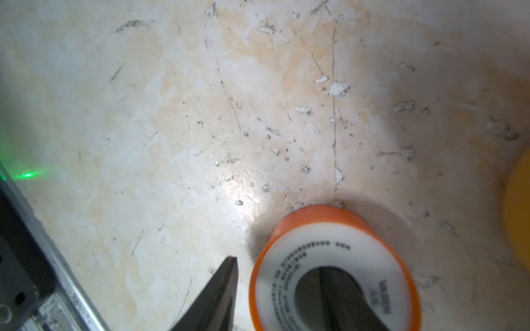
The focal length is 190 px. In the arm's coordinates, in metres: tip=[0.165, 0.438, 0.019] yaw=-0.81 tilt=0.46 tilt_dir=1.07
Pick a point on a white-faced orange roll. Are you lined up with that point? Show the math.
White-faced orange roll: pixel (321, 236)
Going straight down, the gripper lands at: (272, 267)
Gap right in the picture ~ 0.023 m
Gap up in the picture ~ 0.022 m
Picture right, in the arm's axes = (cos(yaw), sin(yaw)) = (cos(-0.81), sin(-0.81)) = (0.689, -0.724)
Picture up, in the arm's axes = (-sin(yaw), cos(yaw)) = (0.724, 0.689)
Move = gap right * picture right + gap up * picture up = 0.023 * (0.689, -0.724) + 0.022 * (0.724, 0.689) = (0.032, -0.001) m
New position = tip + move = (0.165, 0.438) + (0.032, -0.001) = (0.197, 0.437) m
Distance to move = sqrt(0.032**2 + (-0.001)**2) = 0.032 m
Lined up (within 0.02 m)? 0.032 >= 0.02, so no
